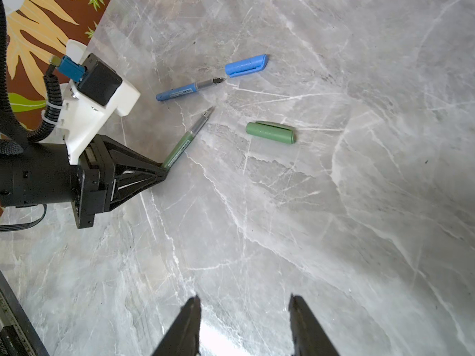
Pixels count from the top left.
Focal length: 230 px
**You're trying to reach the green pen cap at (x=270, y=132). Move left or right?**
Confirmed: right.

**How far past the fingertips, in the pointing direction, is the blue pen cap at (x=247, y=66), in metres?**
Close to 0.263 m.

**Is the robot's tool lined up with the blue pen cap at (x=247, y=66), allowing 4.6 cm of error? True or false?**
False

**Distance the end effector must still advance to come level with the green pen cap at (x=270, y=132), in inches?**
Estimated 7.2 in.

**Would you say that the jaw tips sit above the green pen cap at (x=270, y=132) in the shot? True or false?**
False.

